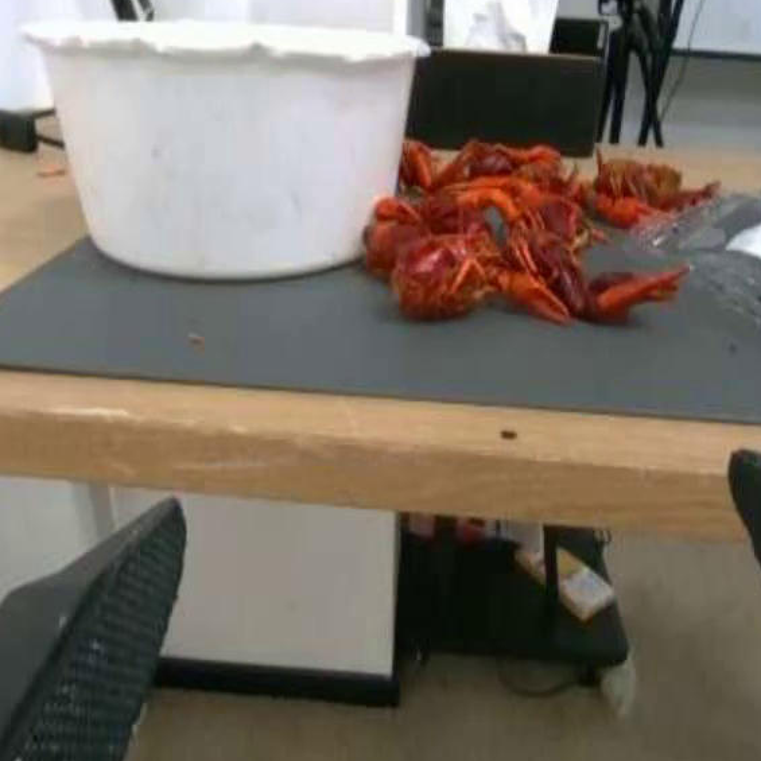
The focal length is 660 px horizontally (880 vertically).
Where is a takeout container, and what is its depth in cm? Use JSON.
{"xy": [235, 148], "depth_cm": 32.3}
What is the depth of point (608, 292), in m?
0.32
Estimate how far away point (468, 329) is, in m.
0.32
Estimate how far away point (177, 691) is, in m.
1.20
